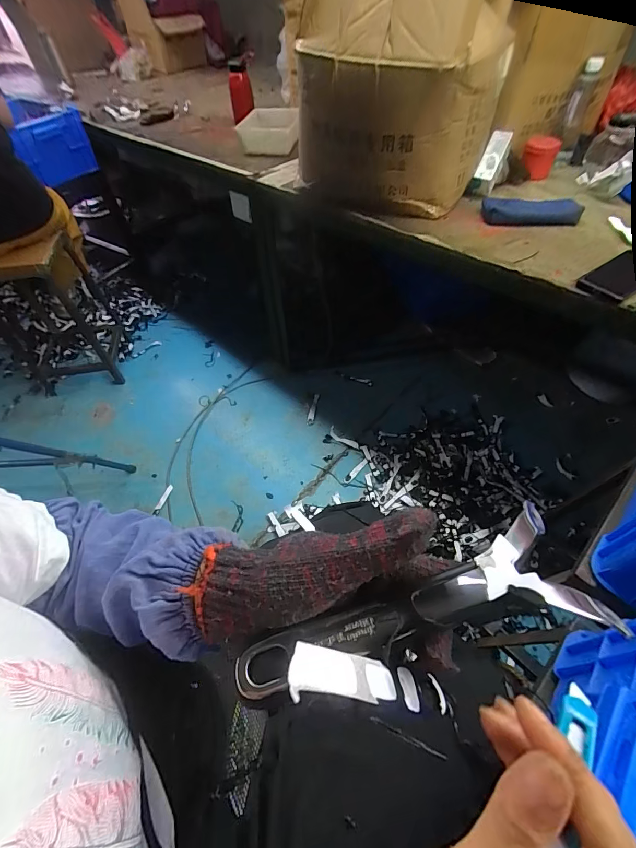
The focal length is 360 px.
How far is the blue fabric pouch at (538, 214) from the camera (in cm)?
78.8
